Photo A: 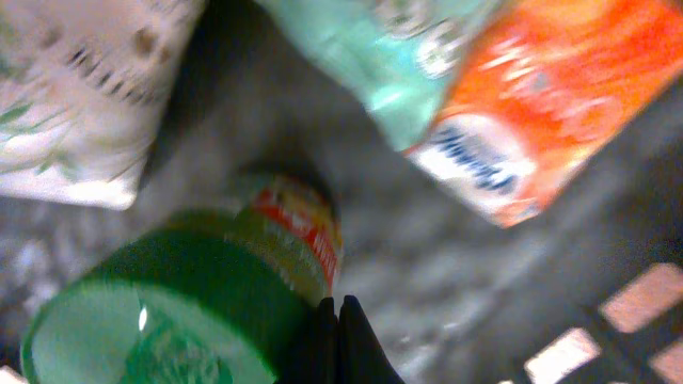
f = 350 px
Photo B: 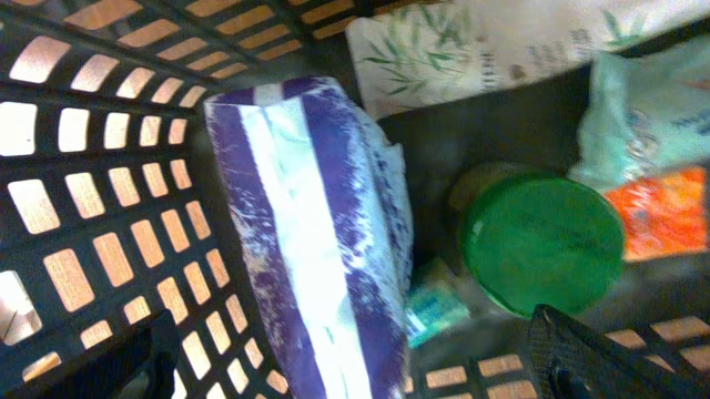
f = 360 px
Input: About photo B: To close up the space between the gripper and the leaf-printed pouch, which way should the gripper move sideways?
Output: right
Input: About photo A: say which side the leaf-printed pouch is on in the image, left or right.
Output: left
